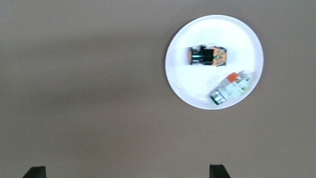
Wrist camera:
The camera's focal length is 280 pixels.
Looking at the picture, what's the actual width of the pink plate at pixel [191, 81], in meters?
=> 0.188 meters.
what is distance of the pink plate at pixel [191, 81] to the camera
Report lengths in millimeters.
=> 550 millimeters.
